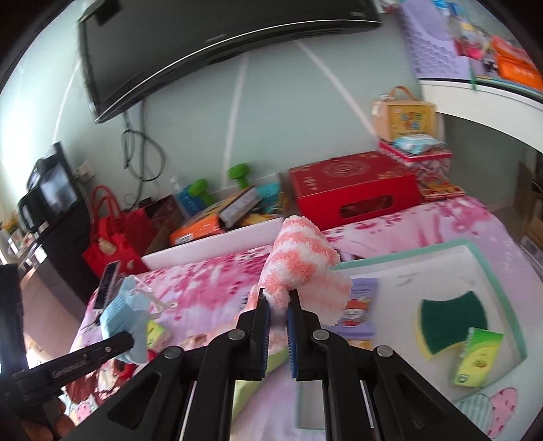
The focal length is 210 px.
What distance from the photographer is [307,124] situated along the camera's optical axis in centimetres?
60.5

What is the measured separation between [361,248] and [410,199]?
0.260 metres

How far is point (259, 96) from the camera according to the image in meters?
0.550

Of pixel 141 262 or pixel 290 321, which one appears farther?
pixel 141 262

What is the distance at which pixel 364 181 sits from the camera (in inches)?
18.44

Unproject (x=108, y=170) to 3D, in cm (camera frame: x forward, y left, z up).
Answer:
(63.7, 70.3, 29.2)

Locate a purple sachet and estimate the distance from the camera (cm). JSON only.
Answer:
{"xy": [360, 305], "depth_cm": 24.5}

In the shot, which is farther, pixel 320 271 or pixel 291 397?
pixel 291 397

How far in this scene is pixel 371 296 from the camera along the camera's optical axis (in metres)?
0.259

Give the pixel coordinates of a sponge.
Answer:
[451,319]

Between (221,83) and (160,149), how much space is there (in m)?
0.317

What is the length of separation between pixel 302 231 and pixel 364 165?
0.517 meters

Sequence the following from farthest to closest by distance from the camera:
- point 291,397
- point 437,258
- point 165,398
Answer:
point 437,258 > point 291,397 > point 165,398

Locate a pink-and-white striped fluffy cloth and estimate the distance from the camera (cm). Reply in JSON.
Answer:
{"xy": [302, 261], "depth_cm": 12.6}

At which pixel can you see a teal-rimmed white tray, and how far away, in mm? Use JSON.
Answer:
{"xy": [396, 305], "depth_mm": 244}

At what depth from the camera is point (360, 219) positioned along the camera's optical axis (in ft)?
1.574

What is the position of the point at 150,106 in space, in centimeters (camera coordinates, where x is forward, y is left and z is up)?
(52.7, 43.9, 46.9)

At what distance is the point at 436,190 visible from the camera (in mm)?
458

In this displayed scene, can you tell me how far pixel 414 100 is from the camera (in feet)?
1.547

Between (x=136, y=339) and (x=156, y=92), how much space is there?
0.748 meters

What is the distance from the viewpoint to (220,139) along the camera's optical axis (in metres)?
0.628

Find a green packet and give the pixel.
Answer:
(475, 360)
